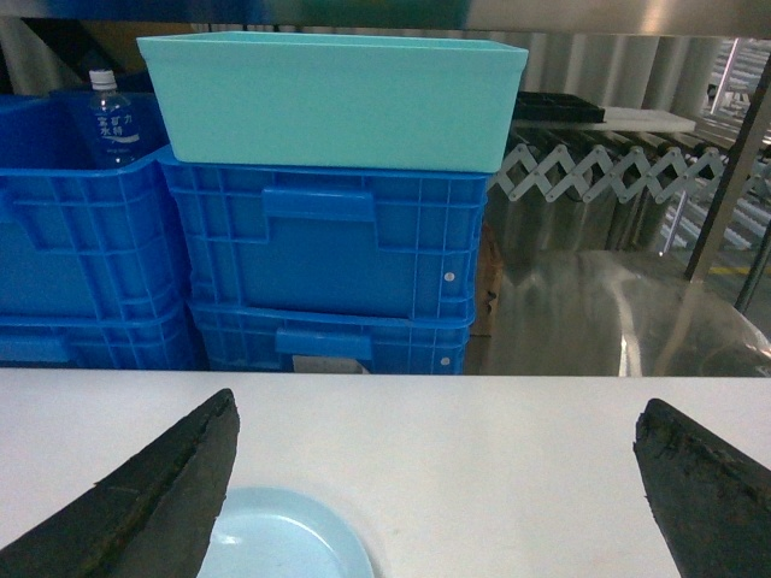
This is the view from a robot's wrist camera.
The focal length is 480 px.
Operator: What's the sideways correction so the jaws line up with the blue tray at <283, 543>?
Options: 3.6 inches to the left | 3.6 inches to the right
Robot: 3.6 inches to the left
Operator: how far forward must the claw go to be level with the blue tray at <283, 543>
Options: 9.0 inches | 5.2 inches
Robot: 5.2 inches
Operator: Based on the hand-eye camera, up or down to aim at the blue tray at <283, 543>?
Options: down | up
Robot: down
